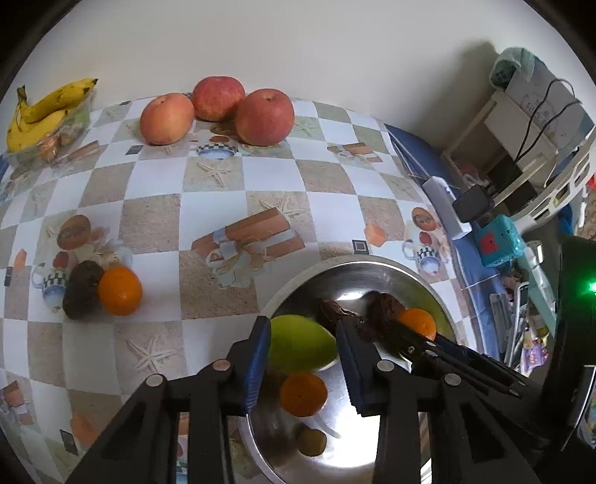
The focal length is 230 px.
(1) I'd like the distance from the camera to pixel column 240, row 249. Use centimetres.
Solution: 19.9 cm
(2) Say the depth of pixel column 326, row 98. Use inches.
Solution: 14.1 in
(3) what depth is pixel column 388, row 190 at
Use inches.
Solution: 11.5 in
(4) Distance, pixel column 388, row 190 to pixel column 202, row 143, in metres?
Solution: 0.257 m
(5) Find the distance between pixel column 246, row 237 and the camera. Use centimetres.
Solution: 20.4 cm
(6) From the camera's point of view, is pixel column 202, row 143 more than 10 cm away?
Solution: yes
